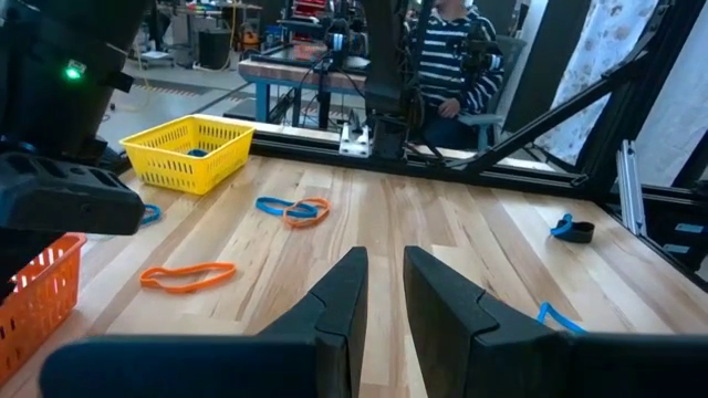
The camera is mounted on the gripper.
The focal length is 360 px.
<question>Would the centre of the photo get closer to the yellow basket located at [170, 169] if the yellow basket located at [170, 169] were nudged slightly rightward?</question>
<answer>yes</answer>
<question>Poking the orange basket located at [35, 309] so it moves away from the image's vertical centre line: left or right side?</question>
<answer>right</answer>
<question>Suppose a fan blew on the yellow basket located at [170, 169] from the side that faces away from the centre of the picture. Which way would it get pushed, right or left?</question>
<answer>right</answer>
